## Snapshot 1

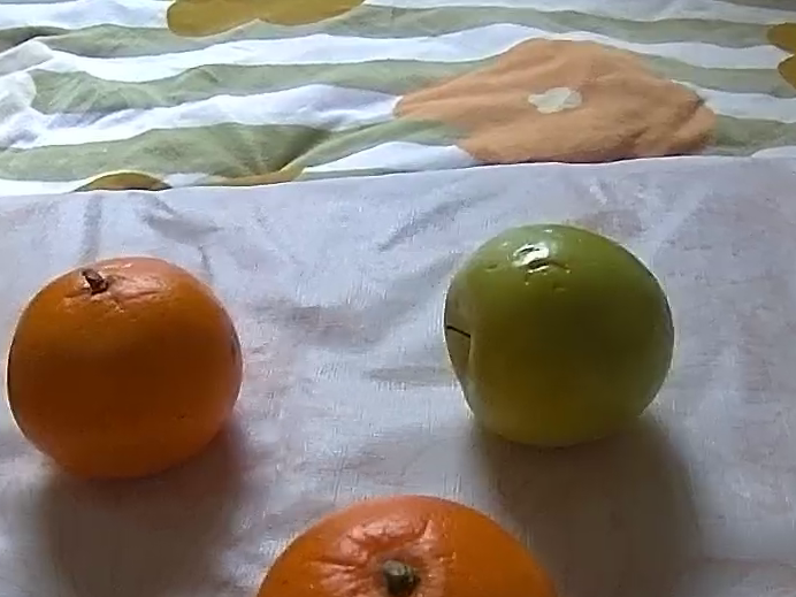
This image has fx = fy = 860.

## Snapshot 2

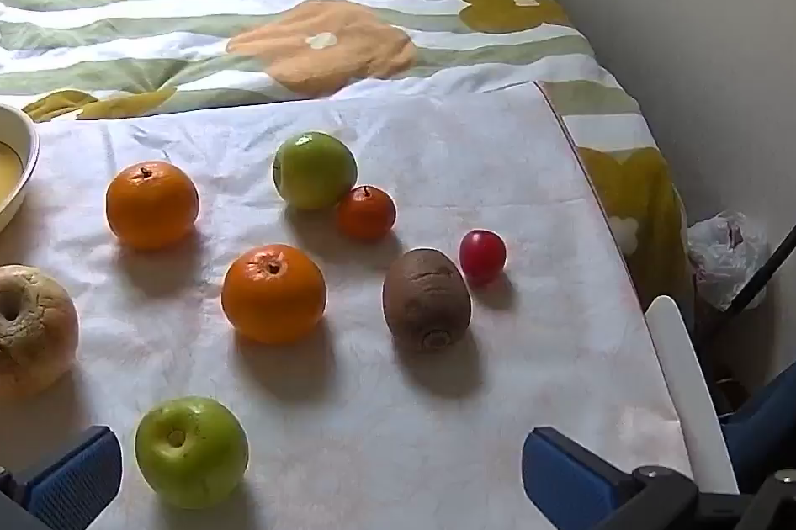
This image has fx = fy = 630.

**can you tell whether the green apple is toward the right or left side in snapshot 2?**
Left

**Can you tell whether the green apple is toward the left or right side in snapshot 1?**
Right

